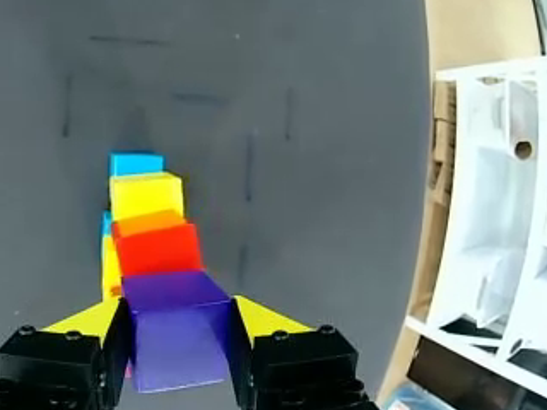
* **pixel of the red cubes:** (158, 246)
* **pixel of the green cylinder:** green cylinder not visible
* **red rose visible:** no
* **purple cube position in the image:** (176, 327)
